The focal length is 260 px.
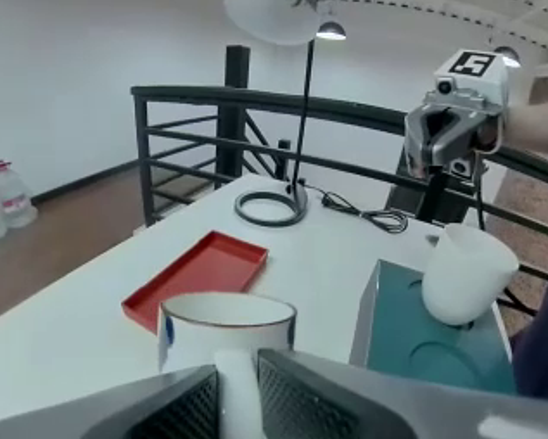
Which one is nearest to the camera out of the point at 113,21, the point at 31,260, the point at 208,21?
the point at 31,260

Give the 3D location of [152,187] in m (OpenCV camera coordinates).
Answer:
(-0.716, -0.198, 1.442)

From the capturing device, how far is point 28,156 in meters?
1.561

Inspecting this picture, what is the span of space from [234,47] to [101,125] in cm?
147.5

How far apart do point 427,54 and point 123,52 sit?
4.849 metres

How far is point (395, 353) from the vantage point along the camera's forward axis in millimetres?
202

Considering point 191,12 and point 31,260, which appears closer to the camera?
point 31,260

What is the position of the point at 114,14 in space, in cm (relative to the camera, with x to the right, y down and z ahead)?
(-141.8, -198.9, 182.0)

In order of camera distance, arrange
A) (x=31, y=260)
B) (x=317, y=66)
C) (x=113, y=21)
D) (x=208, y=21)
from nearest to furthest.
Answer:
(x=31, y=260) < (x=113, y=21) < (x=208, y=21) < (x=317, y=66)

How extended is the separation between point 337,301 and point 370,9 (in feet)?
18.706

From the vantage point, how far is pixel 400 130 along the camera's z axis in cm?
86.8

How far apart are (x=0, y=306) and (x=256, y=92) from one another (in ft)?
5.525

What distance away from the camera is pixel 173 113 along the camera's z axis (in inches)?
112.31

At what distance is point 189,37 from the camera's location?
2771mm

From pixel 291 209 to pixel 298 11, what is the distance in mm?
376

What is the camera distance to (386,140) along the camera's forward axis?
4.067 metres

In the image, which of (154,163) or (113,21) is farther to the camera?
(113,21)

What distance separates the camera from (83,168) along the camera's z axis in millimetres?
2110

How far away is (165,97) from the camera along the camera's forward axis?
1.135m

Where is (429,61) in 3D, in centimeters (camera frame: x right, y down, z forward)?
(286.1, -279.7, 407.1)

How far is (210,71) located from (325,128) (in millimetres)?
2077

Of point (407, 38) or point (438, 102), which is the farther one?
point (407, 38)

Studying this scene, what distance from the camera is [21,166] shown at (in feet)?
5.003
